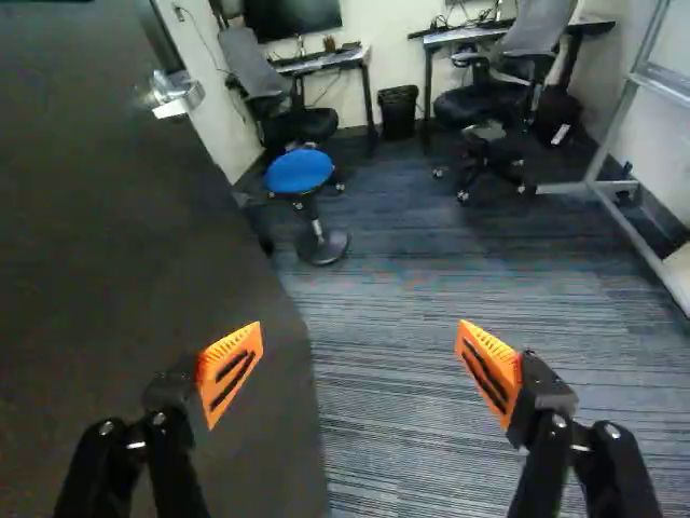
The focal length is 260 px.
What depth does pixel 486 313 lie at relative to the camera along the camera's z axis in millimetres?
1149

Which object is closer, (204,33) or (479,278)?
(479,278)

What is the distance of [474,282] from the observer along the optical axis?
126.9 centimetres

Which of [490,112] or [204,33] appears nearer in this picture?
[490,112]

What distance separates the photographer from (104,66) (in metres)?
0.29

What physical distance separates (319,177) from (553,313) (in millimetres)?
1176

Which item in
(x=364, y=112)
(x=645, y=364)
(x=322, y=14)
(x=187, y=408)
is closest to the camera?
(x=187, y=408)

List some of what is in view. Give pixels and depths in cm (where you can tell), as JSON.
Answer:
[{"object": "desk", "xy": [323, 59], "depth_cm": 205.0}, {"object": "striped carpet", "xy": [432, 433], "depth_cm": 88.0}, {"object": "blue stool", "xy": [300, 171], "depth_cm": 116.5}, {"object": "metal handle", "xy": [178, 96], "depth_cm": 37.9}, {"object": "door", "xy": [119, 260]}]

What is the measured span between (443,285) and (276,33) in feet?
8.33

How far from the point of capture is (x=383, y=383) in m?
1.02

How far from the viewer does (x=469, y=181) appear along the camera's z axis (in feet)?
5.75

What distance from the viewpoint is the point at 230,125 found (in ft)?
7.23

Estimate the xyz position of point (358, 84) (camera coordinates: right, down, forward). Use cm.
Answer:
(3.0, -181.2, 250.2)

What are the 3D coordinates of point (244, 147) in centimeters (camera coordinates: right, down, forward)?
(-104.6, -115.5, 241.1)

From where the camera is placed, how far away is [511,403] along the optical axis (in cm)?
11.9

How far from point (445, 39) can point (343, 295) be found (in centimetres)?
192.4

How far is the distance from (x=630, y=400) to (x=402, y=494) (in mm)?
827

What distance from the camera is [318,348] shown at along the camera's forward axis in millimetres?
1163
